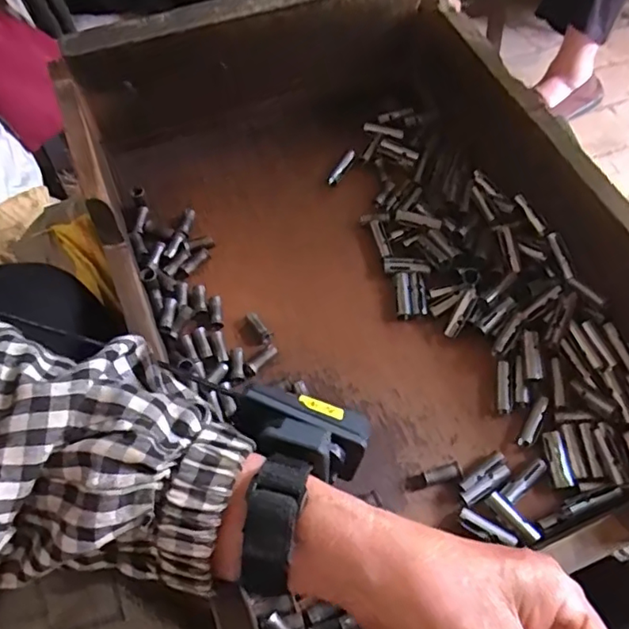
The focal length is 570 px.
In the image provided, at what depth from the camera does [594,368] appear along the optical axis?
1.302 ft

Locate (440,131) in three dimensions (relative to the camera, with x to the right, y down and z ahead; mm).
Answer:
(115, -167, 523)

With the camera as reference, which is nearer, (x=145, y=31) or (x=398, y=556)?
(x=398, y=556)

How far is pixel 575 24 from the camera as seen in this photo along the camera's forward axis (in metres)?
1.059

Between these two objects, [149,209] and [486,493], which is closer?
[486,493]

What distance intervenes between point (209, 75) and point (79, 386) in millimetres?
328

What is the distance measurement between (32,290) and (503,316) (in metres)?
0.346

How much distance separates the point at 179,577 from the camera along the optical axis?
267mm

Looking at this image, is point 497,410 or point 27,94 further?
point 27,94

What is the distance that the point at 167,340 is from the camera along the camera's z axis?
1.369ft

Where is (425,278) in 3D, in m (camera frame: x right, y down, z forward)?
(0.085, -0.028, 0.443)

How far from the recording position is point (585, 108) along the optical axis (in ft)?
3.877

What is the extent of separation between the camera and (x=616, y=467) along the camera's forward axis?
368mm

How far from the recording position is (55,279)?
1.396ft

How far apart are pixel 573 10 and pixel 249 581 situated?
3.807 feet

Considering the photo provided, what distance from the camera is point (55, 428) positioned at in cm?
25.2

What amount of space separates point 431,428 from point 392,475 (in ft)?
0.143

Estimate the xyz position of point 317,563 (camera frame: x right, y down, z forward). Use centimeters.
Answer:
(0.1, 10.9, 25.0)

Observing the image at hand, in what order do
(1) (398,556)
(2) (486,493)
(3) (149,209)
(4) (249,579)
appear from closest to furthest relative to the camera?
1. (1) (398,556)
2. (4) (249,579)
3. (2) (486,493)
4. (3) (149,209)

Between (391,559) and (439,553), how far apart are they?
0.021 m

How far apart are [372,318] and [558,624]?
0.246 meters

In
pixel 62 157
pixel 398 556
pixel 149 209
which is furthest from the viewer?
pixel 62 157

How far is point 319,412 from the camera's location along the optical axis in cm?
30.0
